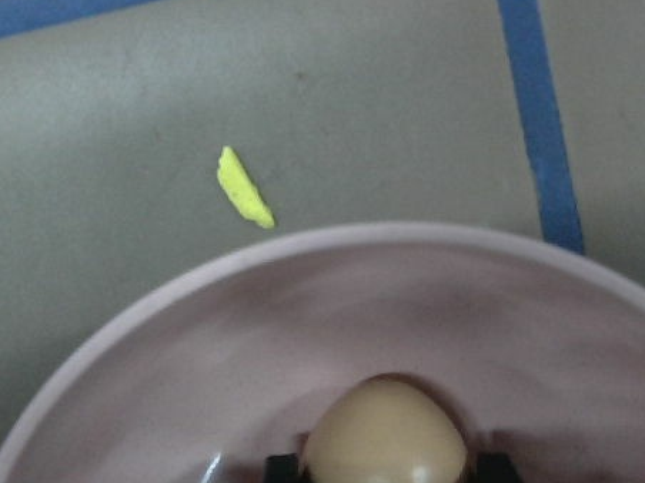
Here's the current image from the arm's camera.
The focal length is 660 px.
i need the depth for the surface at (378, 26)
[m]
Answer:
0.171 metres
Compare the depth of the surface at (82, 321) and the surface at (348, 234); which is closer to the camera?
Answer:
the surface at (348, 234)
Q: distance between the small yellow scrap at (246, 190) and the surface at (531, 383)? [m]
If it isn't there, say "skip".
Answer:
0.086 metres
how far is it the surface at (632, 244) to the egg at (386, 465)
[m]
If it isn't there, say "skip".
Answer:
0.091 metres
